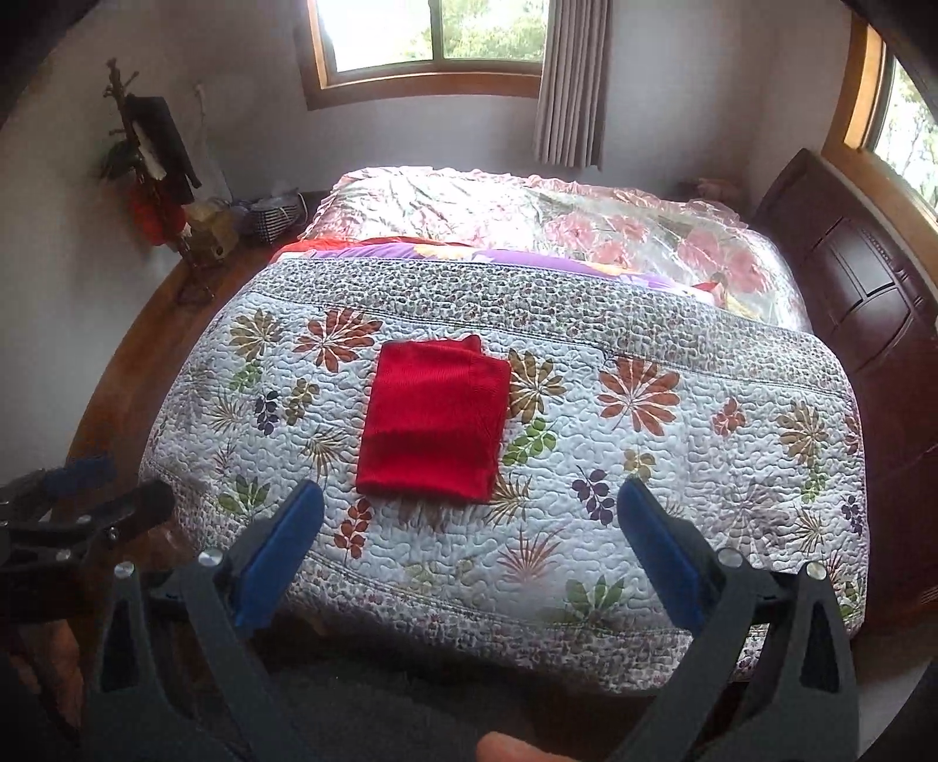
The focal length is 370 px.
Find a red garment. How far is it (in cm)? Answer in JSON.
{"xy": [438, 405], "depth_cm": 59.4}
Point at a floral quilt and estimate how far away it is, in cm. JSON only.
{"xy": [737, 421], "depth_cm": 52.7}
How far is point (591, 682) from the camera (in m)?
0.41
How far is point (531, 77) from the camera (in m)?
1.31
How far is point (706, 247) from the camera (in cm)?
101.9
